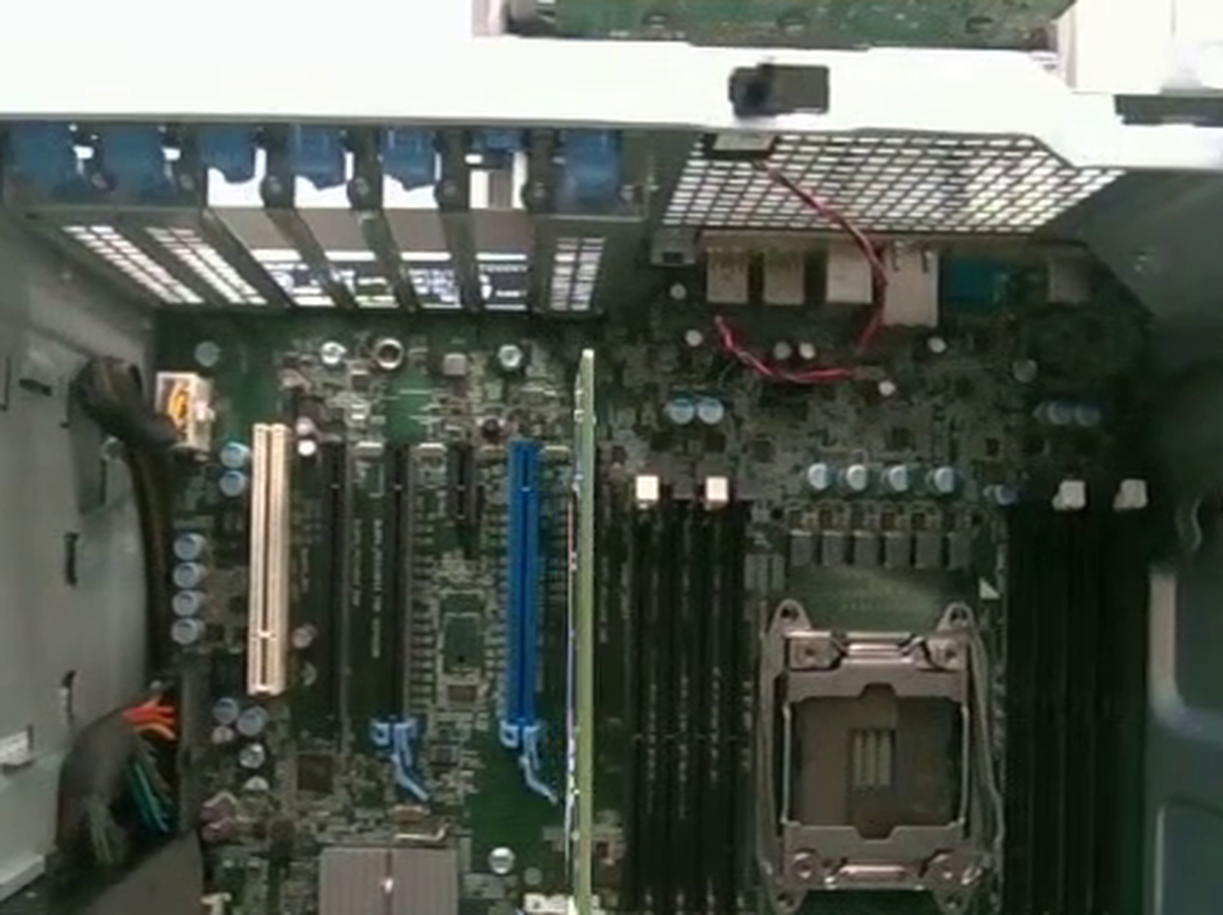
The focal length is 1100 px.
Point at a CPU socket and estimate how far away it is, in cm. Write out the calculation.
Location: (872, 736)
Opposite edges: (874, 887), (878, 632)
Apparent size = √((878 - 874)² + (887 - 632)²) = 255 px
Real size ≈ 8.3 cm
Distance = focal length × real size / apparent size = 1100 × 8.3 / 255 = 35.8 cm
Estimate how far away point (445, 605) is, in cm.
36.0
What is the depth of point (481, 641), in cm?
35.9
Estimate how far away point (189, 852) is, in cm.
32.5
